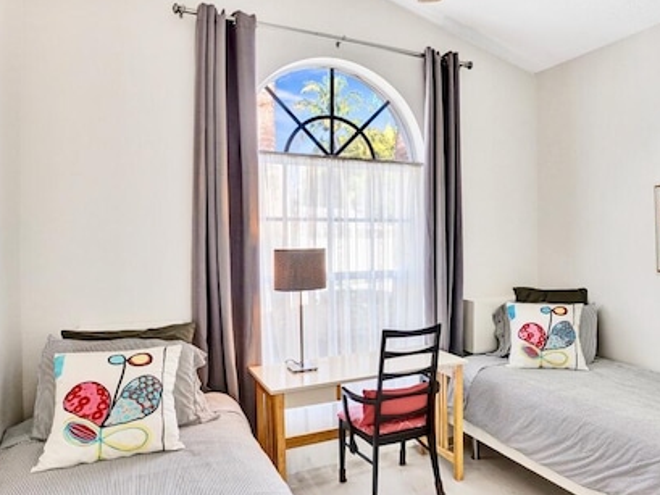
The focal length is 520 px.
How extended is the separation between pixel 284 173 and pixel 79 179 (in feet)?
3.55

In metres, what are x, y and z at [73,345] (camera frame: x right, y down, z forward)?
(-1.14, 0.44, 2.53)

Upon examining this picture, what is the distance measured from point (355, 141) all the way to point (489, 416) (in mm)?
1955

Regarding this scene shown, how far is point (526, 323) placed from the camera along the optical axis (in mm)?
3218

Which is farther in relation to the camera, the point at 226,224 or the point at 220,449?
the point at 226,224

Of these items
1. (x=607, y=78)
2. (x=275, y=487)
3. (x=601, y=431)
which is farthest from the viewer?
(x=607, y=78)

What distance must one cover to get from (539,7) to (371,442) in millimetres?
2772

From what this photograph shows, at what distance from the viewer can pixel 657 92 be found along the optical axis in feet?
9.78

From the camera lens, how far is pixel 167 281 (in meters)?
3.00

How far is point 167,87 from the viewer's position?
301 cm

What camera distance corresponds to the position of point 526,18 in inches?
129

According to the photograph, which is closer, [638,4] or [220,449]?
[220,449]

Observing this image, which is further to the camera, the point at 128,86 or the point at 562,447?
the point at 128,86

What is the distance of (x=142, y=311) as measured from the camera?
2963mm

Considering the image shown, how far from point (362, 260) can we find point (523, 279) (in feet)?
4.51

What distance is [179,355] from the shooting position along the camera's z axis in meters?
2.51

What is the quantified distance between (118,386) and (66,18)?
6.25 feet

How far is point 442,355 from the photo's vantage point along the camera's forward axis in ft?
10.4

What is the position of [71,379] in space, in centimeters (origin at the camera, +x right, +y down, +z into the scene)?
(-103, 53, 228)

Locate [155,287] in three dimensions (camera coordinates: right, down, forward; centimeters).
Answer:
(-93, 22, 298)

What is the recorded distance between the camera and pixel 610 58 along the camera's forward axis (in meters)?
3.30

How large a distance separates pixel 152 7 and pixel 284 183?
1191 millimetres

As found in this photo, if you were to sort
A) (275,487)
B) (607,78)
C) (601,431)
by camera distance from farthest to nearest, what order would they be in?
(607,78), (601,431), (275,487)
